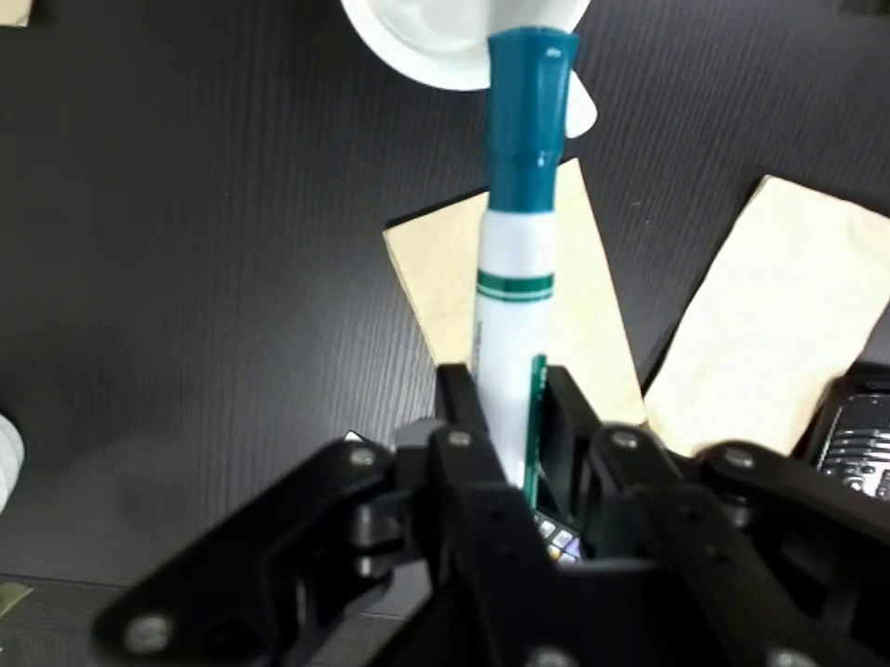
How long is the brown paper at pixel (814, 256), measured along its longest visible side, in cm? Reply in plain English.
A ruler laid along the brown paper at pixel (814, 256) would read about 15.8cm.
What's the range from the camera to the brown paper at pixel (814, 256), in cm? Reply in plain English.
Relative to the camera, the brown paper at pixel (814, 256) sits at a depth of 37.0cm.
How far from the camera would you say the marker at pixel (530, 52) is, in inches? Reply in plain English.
The marker at pixel (530, 52) is at a depth of 5.1in.
